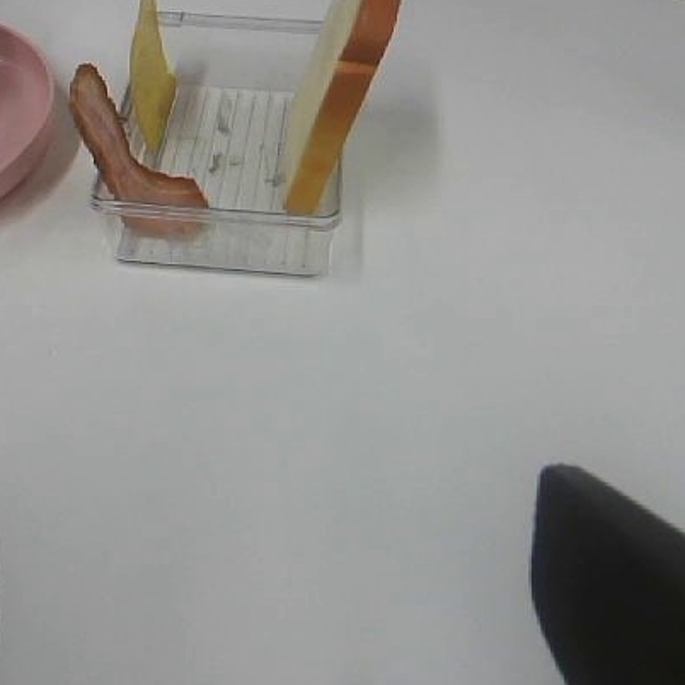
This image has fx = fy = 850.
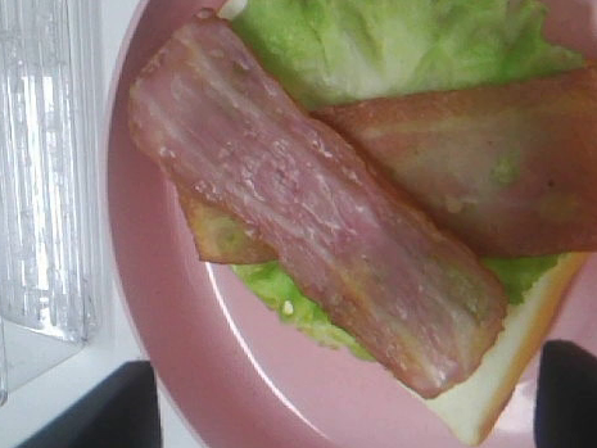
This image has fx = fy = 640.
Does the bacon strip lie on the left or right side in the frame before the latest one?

Left.

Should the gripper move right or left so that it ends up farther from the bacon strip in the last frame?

Left.

